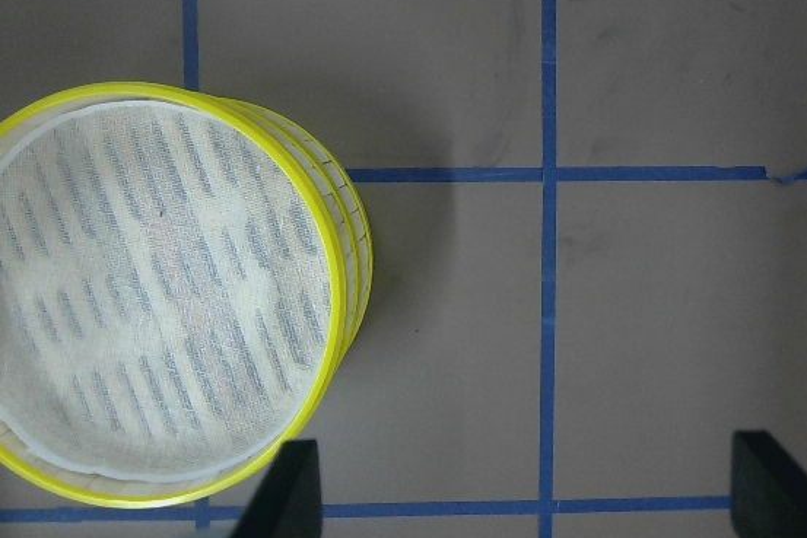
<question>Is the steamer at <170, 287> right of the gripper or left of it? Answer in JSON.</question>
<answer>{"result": "left"}</answer>
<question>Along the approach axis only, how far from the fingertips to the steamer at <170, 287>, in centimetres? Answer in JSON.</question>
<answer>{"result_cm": 22.0}</answer>
